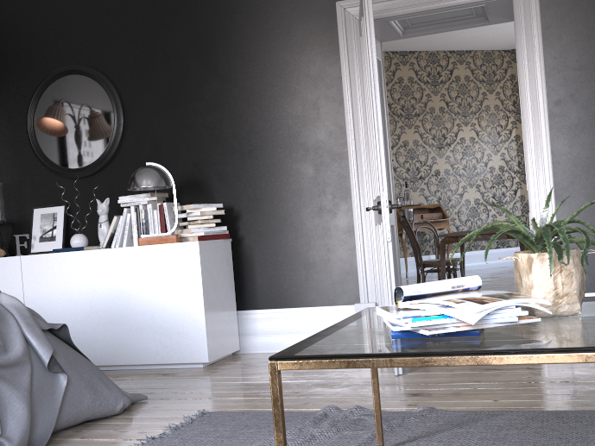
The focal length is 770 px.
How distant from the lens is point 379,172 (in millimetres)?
4453

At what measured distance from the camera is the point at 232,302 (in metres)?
5.71

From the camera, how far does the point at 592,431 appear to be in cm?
297

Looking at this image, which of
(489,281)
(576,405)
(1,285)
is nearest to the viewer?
(576,405)

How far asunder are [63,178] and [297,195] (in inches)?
80.7

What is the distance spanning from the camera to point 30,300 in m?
5.69

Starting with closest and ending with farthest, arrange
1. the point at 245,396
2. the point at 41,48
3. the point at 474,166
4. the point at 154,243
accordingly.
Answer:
the point at 245,396 < the point at 154,243 < the point at 41,48 < the point at 474,166

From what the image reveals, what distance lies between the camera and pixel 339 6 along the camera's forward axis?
5562mm

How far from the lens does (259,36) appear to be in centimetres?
580

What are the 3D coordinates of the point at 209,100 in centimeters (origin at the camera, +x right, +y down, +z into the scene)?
(-68, -94, 593)

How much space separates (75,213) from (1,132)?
1.00 m

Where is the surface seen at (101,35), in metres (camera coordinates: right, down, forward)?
(-1.58, -1.51, 6.22)

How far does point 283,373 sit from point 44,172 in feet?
9.54

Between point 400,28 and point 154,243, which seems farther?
point 400,28

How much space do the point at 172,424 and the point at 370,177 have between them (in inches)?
99.5

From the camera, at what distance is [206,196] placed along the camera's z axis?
5.95 meters

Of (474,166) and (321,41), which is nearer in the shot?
(321,41)

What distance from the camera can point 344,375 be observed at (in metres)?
4.60

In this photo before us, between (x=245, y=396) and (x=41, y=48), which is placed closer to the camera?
(x=245, y=396)

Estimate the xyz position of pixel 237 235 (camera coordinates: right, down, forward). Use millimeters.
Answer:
(-464, 93, 5872)

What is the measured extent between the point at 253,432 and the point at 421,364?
5.76 feet

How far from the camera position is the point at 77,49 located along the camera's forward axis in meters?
6.30

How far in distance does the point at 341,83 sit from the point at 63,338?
2.74 meters
